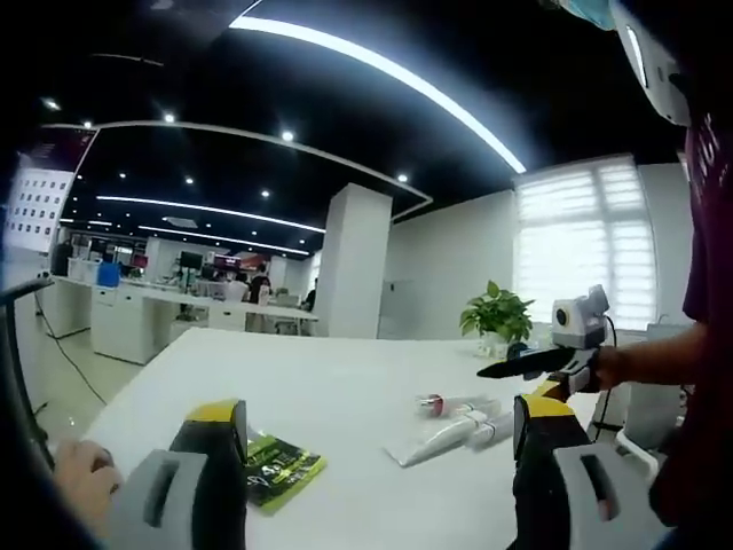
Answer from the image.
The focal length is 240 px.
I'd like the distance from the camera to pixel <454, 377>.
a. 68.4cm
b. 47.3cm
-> a
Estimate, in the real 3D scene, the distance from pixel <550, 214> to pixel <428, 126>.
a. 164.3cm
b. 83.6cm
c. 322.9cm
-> a
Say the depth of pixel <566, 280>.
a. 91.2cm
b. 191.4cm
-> b
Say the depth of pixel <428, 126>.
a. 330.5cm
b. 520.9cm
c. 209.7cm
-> c
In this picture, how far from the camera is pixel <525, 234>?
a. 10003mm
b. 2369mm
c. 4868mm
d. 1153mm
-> b
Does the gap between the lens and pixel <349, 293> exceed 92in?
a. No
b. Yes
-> b
